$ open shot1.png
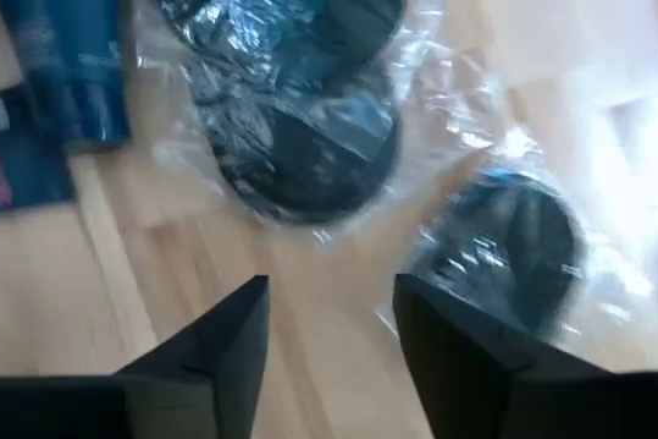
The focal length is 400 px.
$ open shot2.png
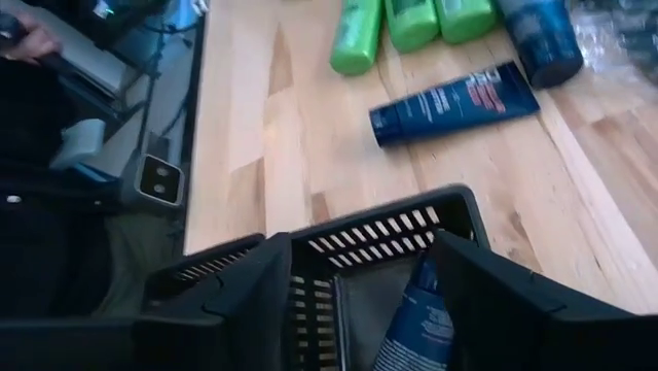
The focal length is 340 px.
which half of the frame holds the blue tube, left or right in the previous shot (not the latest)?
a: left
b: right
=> a
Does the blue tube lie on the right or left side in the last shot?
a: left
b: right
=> b
